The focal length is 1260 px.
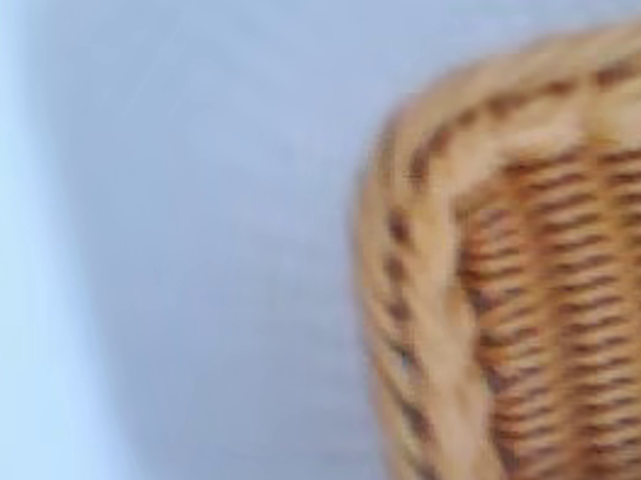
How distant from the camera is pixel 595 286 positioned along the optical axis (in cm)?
30.5

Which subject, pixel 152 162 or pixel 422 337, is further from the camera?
pixel 152 162

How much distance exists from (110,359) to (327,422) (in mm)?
58

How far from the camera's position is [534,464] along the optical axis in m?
0.317

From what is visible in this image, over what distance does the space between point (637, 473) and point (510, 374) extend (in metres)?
0.043

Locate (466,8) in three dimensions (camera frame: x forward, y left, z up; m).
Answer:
(0.313, -0.037, 0.058)

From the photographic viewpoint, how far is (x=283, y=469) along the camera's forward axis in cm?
32.9

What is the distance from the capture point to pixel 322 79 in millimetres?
311

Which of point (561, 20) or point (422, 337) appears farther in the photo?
point (561, 20)

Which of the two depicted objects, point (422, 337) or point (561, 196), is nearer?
point (422, 337)

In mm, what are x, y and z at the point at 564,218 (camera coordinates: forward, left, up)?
(303, -59, 5)

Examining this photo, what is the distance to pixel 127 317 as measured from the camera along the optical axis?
0.315 meters

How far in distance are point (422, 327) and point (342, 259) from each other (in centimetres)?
8.9

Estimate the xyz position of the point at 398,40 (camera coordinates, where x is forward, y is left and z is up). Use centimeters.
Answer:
(31.2, -1.9, 5.0)

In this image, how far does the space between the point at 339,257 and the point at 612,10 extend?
9.4 centimetres

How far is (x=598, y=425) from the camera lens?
31.4cm

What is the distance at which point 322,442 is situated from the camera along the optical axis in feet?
1.079

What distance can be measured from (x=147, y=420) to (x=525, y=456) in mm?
95

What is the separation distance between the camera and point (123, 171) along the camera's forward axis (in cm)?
30.8

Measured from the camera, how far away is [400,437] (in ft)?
0.796
